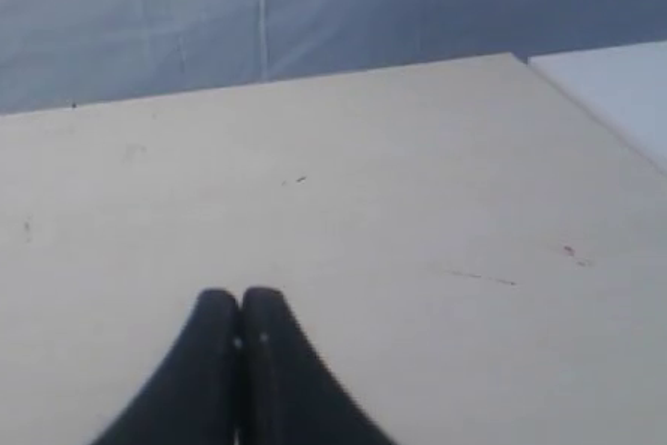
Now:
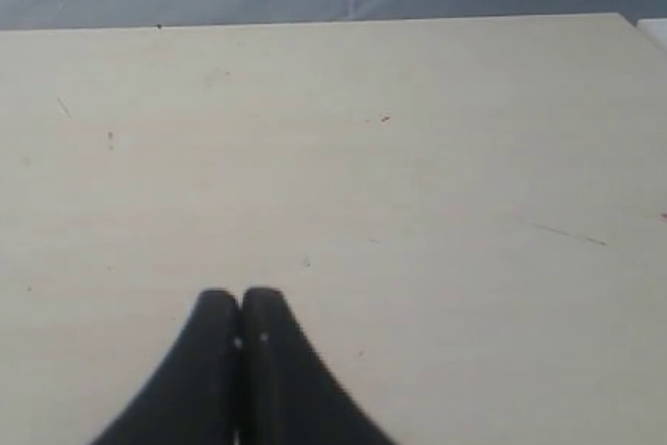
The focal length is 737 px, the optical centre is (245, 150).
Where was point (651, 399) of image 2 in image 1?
[571, 435]
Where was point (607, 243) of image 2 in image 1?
[518, 282]
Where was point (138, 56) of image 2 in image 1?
[53, 138]
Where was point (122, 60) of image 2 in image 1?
[36, 144]
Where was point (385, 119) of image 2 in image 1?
[301, 178]
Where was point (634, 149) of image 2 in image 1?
[536, 185]
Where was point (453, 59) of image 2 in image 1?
[362, 112]
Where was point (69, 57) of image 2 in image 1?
out of view
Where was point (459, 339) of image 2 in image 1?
[386, 397]
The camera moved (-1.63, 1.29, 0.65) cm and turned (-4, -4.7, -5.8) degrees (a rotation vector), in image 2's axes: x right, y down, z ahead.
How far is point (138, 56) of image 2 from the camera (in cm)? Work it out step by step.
In image 1: (53, 138)
Lens distortion: small
With the camera's turn undone = (53, 138) rotated by (4, 4.7, 5.8) degrees = (120, 71)
Disparity in x = 120 - 138 = -18 px
Pixels from centre = 120 - 245 = -125 px
Depth = (focal length × move right - pixels from centre × move ahead) / disparity = (737 × (-1.63) - (-125) × 0.65) / (-18) = (-1201.31 - (-81.25)) / (-18) = -1120.06 / (-18) = 62.2 cm
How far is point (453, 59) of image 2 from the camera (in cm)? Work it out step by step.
In image 1: (362, 112)
Lens distortion: small
With the camera's turn undone = (362, 112) rotated by (4, 4.7, 5.8) degrees = (432, 75)
Disparity in x = 432 - 453 = -21 px
Pixels from centre = 432 - 245 = 187 px
Depth = (focal length × move right - pixels from centre × move ahead) / disparity = (737 × (-1.63) - 187 × 0.65) / (-21) = (-1201.31 - 121.55) / (-21) = -1322.86 / (-21) = 63.0 cm
